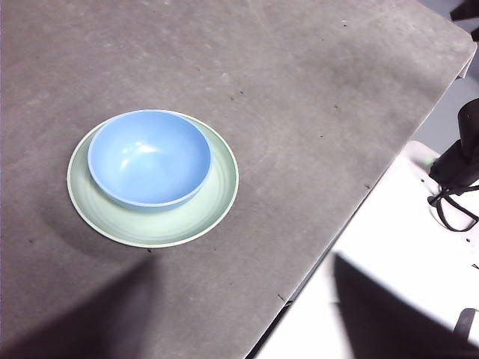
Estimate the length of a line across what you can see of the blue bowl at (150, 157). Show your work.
True span ≈ 13.8 cm
Edge pixels: (87, 158), (212, 158)
Span in pixels = 212 − 87 = 125 px
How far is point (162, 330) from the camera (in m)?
0.34
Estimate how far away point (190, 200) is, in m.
0.42
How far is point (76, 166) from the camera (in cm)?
40.0
